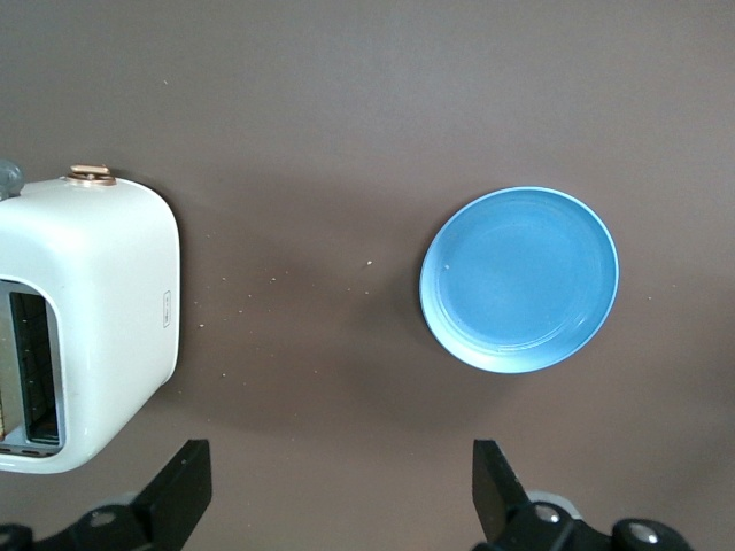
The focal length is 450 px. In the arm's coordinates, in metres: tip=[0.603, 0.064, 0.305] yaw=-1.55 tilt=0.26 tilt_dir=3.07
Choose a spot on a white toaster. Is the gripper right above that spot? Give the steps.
White toaster: at (90, 269)
Where the gripper would land: (367, 237)
Offset right in the image ≈ -0.192 m
Offset up in the image ≈ 0.019 m, after correcting for the viewing angle (in raw pixels, the point is below the landing spot)
Image right, in the arm's axes = (cos(yaw), sin(yaw)) = (cos(-1.55), sin(-1.55)) = (0.021, -1.000)
Image up, in the arm's axes = (-sin(yaw), cos(yaw)) = (1.000, 0.021)
Move = offset right × image right + offset up × image up = -0.192 × (0.021, -1.000) + 0.019 × (1.000, 0.021) = (0.015, 0.192) m
Goal = tip + move = (0.603, 0.064) + (0.015, 0.192) = (0.618, 0.256) m
Length of the move = √(0.015² + 0.192²) = 0.193 m
Lined up (within 0.02 m)? 0.193 ≥ 0.02, so no
